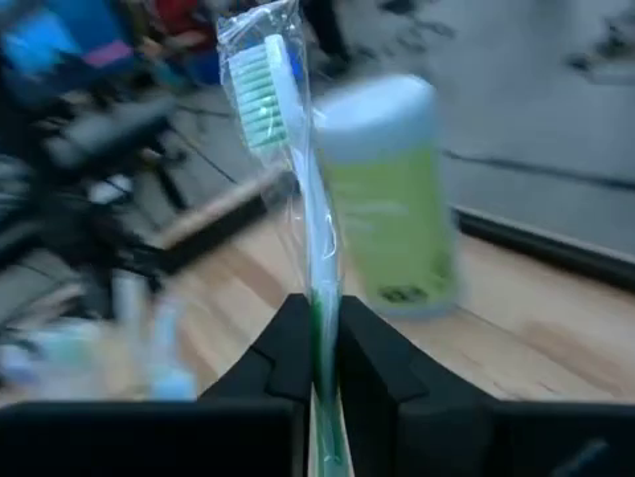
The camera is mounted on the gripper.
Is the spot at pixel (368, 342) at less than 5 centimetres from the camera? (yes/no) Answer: No.
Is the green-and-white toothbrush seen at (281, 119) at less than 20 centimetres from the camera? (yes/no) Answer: Yes.
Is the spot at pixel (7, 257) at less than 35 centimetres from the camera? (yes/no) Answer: No.
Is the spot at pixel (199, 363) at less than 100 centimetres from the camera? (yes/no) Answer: Yes.
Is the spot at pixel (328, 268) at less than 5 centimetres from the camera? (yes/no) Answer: No.
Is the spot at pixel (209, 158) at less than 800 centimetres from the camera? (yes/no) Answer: Yes.
